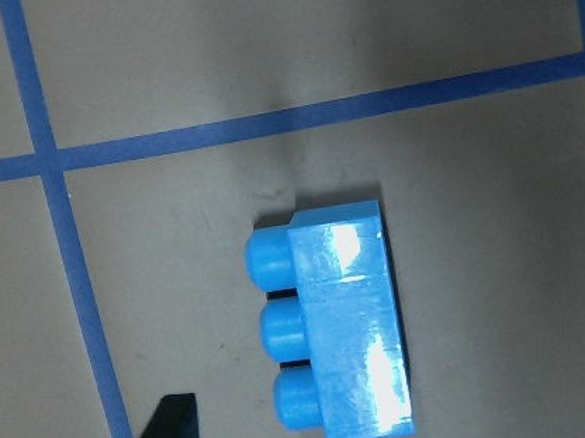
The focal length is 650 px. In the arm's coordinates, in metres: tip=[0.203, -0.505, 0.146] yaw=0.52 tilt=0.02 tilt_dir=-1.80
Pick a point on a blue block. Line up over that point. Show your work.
Blue block: pixel (339, 334)
Going straight down, the gripper lands at: (386, 283)
Gap right in the image: about -0.019 m
Gap up in the image: about -0.021 m
Image right, in the arm's axes = (cos(yaw), sin(yaw)) = (cos(0.52), sin(0.52)) = (0.868, 0.497)
Image up, in the arm's axes = (-sin(yaw), cos(yaw)) = (-0.497, 0.868)
Move = gap right * image right + gap up * image up = -0.019 * (0.868, 0.497) + (-0.021) * (-0.497, 0.868) = (-0.006, -0.028) m
New position = tip + move = (0.203, -0.505) + (-0.006, -0.028) = (0.197, -0.533) m
Distance to move = sqrt((-0.006)^2 + (-0.028)^2) = 0.029 m
Already lined up (within 0.02 m)? 0.029 >= 0.02, so no
